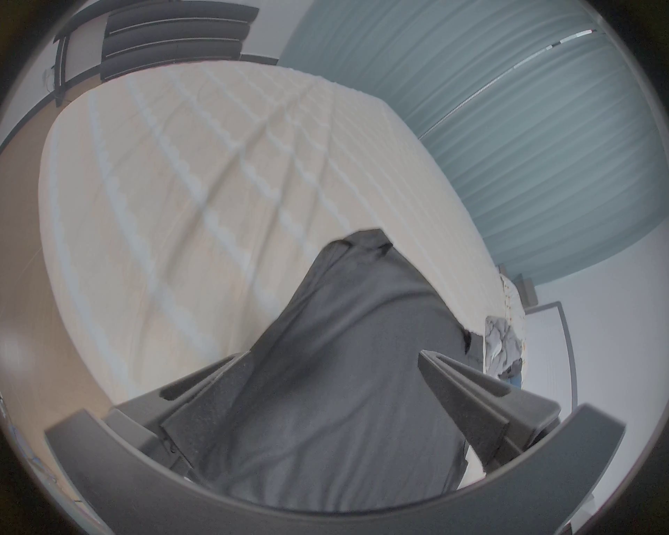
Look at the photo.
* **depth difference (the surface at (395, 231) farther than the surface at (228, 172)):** 0.155 m
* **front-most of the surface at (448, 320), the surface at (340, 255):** the surface at (340, 255)
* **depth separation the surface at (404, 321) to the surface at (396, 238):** 0.069 m
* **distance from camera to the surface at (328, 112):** 0.363 m
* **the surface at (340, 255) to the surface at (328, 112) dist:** 0.393 m
